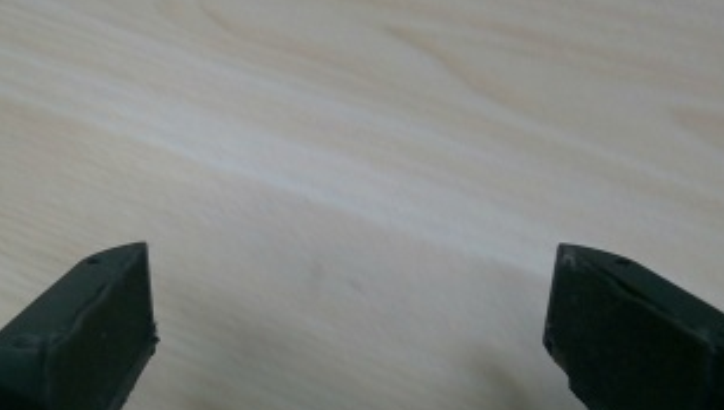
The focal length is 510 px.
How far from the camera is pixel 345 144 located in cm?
15.0

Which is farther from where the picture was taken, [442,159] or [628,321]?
[442,159]

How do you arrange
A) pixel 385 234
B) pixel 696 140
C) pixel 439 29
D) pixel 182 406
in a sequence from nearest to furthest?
pixel 182 406 < pixel 385 234 < pixel 696 140 < pixel 439 29

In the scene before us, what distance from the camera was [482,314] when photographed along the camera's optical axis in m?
0.124

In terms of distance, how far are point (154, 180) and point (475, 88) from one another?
0.100 meters

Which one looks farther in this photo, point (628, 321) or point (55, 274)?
point (55, 274)

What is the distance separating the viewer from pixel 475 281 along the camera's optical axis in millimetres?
129

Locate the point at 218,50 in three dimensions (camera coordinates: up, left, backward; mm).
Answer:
(51, 48, -169)

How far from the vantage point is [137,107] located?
154mm

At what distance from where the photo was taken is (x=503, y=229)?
0.138 metres

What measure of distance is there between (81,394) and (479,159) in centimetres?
11.8

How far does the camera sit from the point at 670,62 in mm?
174

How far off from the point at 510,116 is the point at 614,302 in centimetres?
8.7

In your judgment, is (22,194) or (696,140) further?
(696,140)

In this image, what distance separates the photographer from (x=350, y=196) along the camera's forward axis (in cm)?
14.1

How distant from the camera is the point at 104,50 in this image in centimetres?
16.7

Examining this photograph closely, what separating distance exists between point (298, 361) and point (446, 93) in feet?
0.308

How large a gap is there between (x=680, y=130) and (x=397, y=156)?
0.082 meters

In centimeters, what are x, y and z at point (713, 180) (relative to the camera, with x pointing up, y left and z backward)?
(0.6, -9.4, -15.0)

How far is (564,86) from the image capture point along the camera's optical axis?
0.167 m

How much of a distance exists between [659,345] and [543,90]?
0.349 feet

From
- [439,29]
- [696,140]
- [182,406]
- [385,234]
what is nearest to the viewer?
[182,406]

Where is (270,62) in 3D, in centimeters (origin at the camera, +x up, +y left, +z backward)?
(4.6, 3.0, -16.7)
